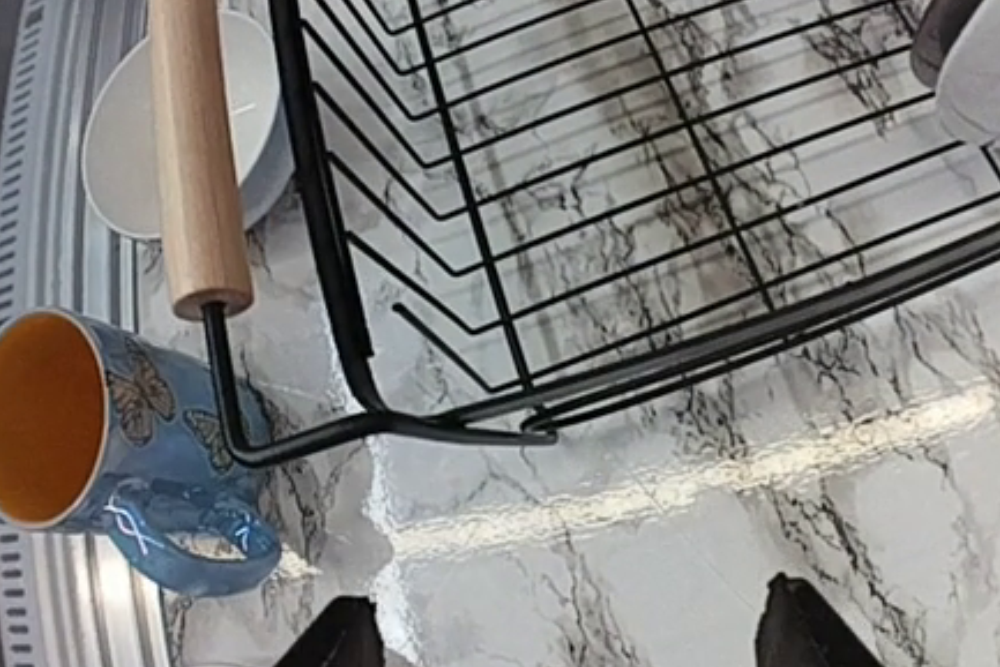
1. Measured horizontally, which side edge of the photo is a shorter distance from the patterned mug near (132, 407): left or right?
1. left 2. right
1
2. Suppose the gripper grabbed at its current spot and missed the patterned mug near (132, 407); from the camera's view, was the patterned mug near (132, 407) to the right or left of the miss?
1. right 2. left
2
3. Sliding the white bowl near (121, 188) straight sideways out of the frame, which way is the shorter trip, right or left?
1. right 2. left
2
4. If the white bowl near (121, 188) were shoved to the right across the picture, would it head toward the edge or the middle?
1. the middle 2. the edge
1
